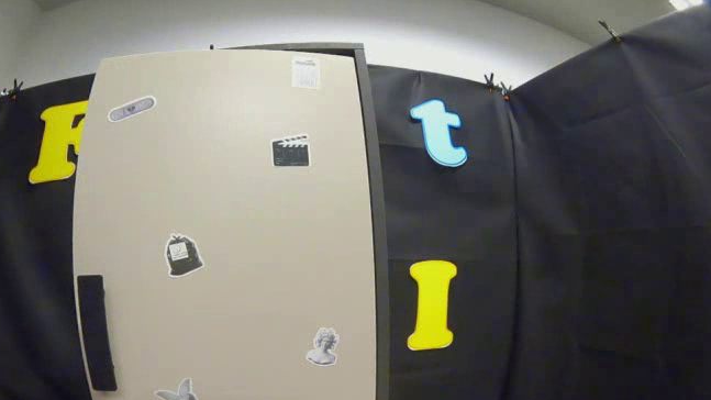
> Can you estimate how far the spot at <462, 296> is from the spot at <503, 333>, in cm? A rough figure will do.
Around 27 centimeters.
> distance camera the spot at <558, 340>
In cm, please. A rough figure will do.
Around 95 centimeters.
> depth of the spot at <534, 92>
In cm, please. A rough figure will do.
Around 114 centimeters.
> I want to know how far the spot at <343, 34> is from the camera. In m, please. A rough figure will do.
Around 1.22 meters.
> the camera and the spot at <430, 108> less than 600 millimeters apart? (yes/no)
No.
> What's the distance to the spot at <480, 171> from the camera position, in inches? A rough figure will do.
Around 49 inches.
